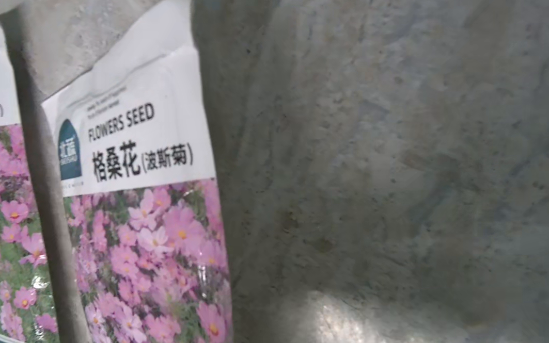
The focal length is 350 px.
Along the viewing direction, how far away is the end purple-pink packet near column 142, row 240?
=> 10.8 centimetres or so.
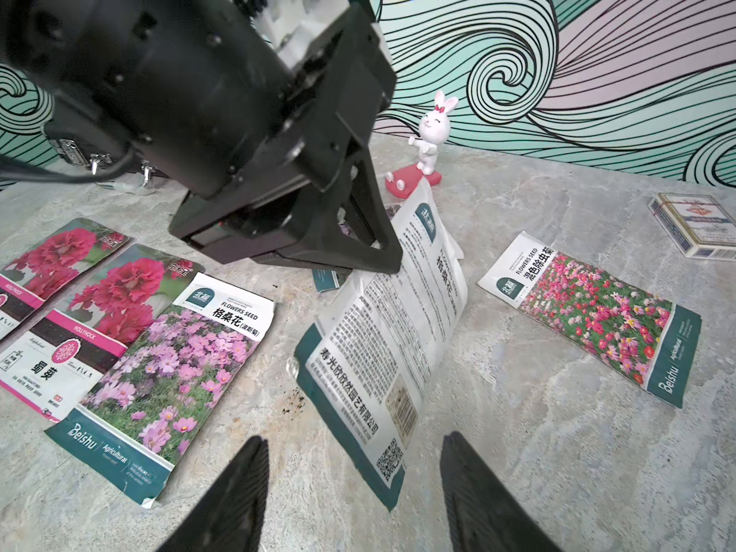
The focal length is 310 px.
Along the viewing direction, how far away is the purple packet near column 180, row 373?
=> 26.2 centimetres or so.
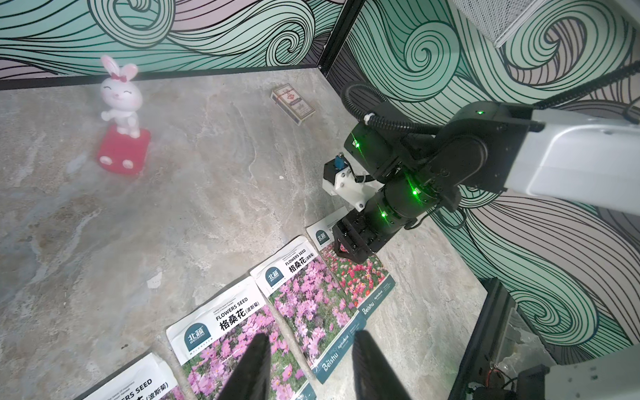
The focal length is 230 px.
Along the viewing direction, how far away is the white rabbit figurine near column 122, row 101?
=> 28.3 centimetres or so.
